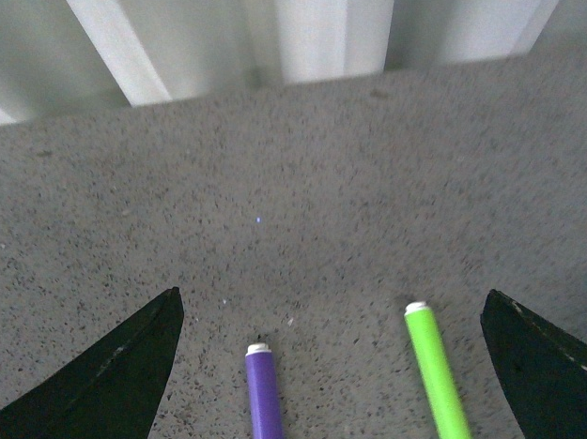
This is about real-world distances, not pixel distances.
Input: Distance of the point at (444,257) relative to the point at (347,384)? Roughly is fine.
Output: 10 cm
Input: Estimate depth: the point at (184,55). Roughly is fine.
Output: 31 cm
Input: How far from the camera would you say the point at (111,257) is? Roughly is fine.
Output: 26 cm
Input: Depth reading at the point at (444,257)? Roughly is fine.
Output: 24 cm
